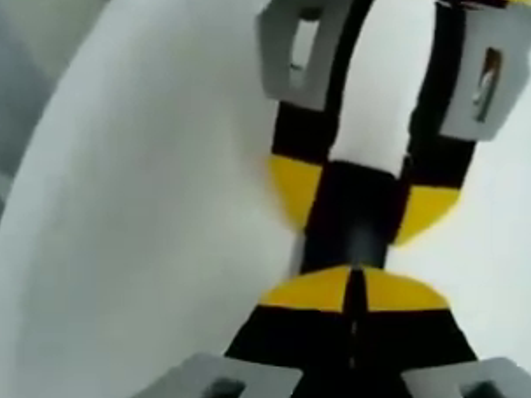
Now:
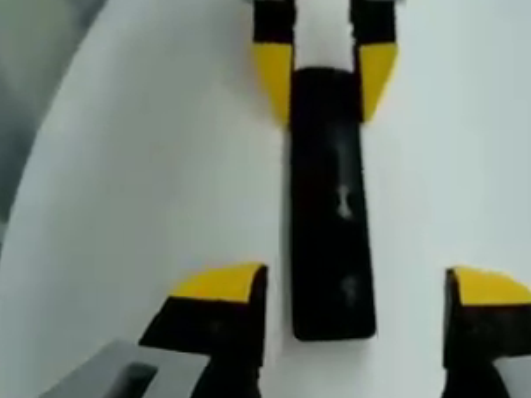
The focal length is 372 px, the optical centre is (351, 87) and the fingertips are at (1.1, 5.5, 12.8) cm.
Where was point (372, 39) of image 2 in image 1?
[432, 181]
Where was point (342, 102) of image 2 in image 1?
[375, 207]
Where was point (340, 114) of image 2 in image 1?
[369, 218]
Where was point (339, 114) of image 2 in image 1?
[367, 216]
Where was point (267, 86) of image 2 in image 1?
[281, 188]
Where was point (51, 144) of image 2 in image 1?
[48, 149]
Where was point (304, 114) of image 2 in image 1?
[325, 216]
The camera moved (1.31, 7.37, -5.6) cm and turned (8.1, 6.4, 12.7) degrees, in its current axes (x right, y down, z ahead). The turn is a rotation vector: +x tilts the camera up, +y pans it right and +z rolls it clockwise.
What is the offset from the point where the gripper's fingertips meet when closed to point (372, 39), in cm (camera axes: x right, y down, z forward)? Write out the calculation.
Same point in image 1: (432, 181)
Lens distortion: small
Without the rotation = (432, 181) rotated by (-8.1, -6.4, -12.7) degrees = (417, 220)
Disparity in y = 220 - 39 = 181 px
Pixels from centre = 220 - 87 = 133 px
Depth = (focal length · move down - pixels from centre · move ahead) / disparity = (372 · 7.37 - 133 · (-5.6)) / 181 = (2741.64 - (-744.8)) / 181 = 3486.44 / 181 = 19.3 cm
Right of the camera = (x - centre x) · depth / focal length = (372 - 351) · 19.3 / 372 = 1.1 cm
Down from the camera = (y - centre y) · depth / focal length = (39 - 87) · 19.3 / 372 = -2.5 cm
From the fingertips = (right, down, depth) - fingertips = (1.1, -2.5, 19.3) - (1.1, 5.5, 12.8) = (0.0, -8.0, 6.5) cm
Between the fingers? no
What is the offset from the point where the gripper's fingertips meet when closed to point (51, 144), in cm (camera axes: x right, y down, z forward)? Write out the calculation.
Same point in image 1: (48, 149)
Lens distortion: too large to triangulate
Depth by eye ≈ 17.7 cm
Right of the camera ≈ -18.9 cm
Down from the camera ≈ 3.6 cm
From the fingertips = (right, down, depth) - fingertips = (-18.9, 3.6, 17.7) - (1.1, 5.5, 12.8) = (-20.0, -1.9, 4.9) cm
Between the fingers? no
